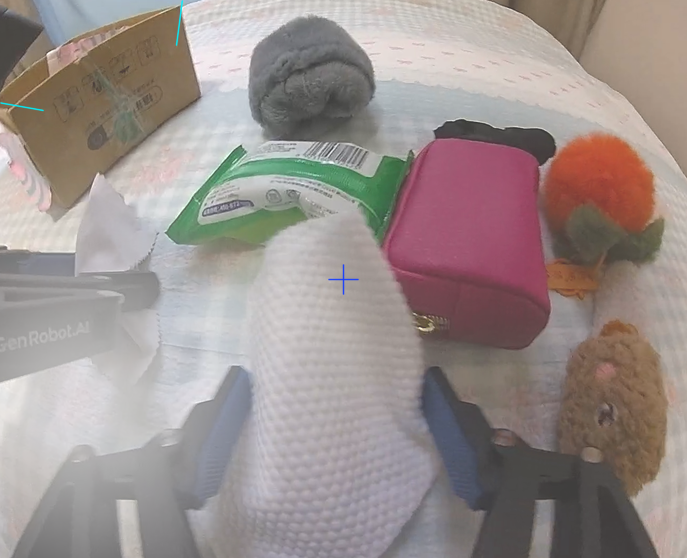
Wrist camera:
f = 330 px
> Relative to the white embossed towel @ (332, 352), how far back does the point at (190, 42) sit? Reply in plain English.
by 28.9 cm
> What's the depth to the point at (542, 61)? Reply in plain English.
It's roughly 34.3 cm from the lens.
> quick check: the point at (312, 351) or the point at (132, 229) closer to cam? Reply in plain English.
That's the point at (312, 351).
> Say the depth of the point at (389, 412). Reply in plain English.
Around 9.3 cm.
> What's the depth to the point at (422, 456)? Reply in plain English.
9.1 cm or so.
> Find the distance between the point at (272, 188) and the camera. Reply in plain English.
12.0 cm, roughly.
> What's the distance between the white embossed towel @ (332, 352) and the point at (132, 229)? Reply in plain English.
Roughly 12.8 cm in a straight line.
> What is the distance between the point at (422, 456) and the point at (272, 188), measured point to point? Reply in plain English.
Just about 11.0 cm.
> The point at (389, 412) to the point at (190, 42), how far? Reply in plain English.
Best guess: 57.9 cm.
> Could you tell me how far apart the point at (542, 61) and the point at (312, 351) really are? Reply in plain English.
Roughly 53.8 cm.
